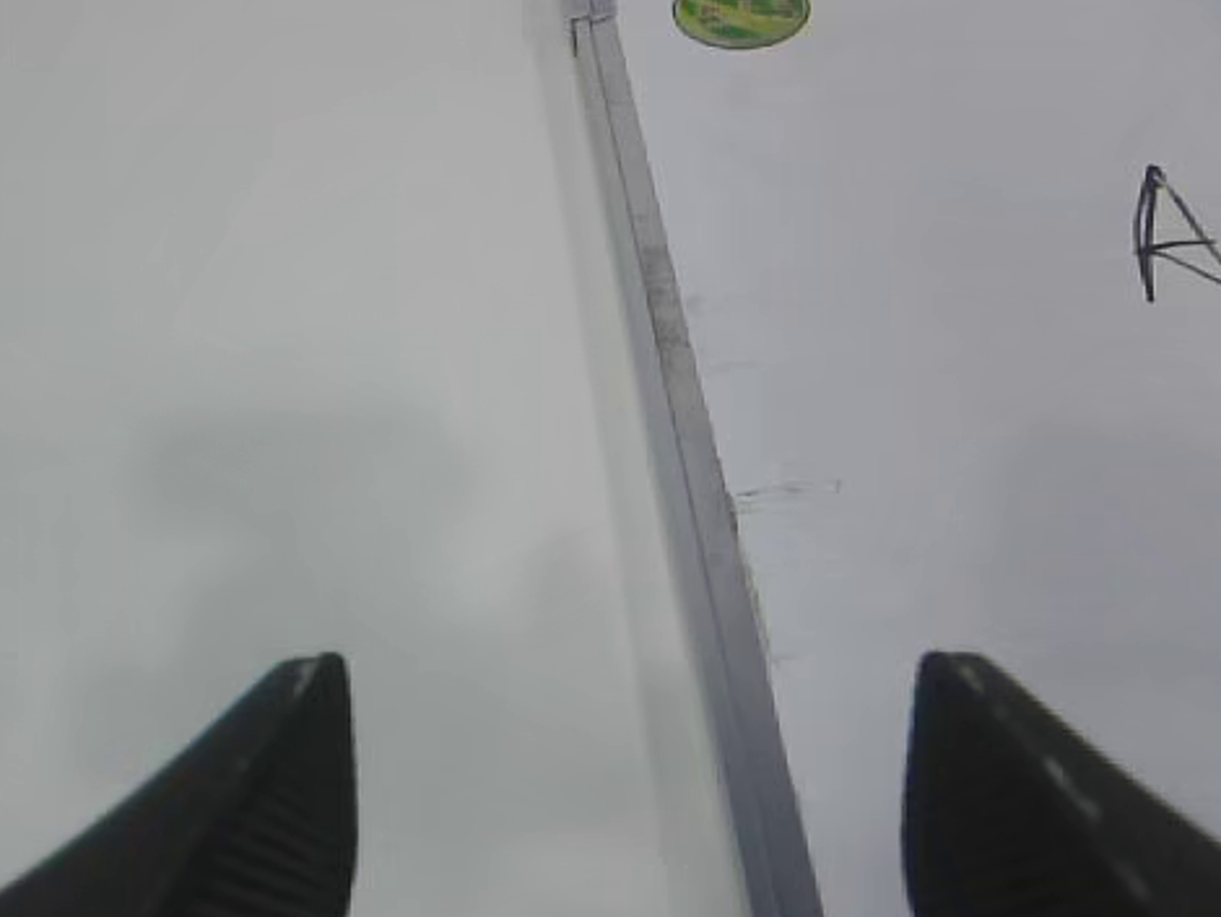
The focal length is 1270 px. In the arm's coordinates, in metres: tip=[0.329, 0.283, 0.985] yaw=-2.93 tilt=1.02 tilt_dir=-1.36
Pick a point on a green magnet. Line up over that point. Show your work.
Green magnet: pixel (741, 6)
Spot straight below the gripper: below the picture
Offset right in the picture ≈ 0.049 m
Offset up in the picture ≈ 0.400 m
Picture right, in the arm's axes = (cos(yaw), sin(yaw)) = (cos(-2.93), sin(-2.93)) = (-0.978, -0.210)
Picture up, in the arm's axes = (-sin(yaw), cos(yaw)) = (0.210, -0.978)
Move = offset right × picture right + offset up × picture up = 0.049 × (-0.978, -0.210) + 0.400 × (0.210, -0.978) = (0.036, -0.401) m
Goal = tip + move = (0.329, 0.283) + (0.036, -0.401) = (0.365, -0.118) m
Length of the move = √(0.036² + (-0.401)²) = 0.403 m
Lined up before moving (within 0.02 m)? 0.403 ≥ 0.02, so no
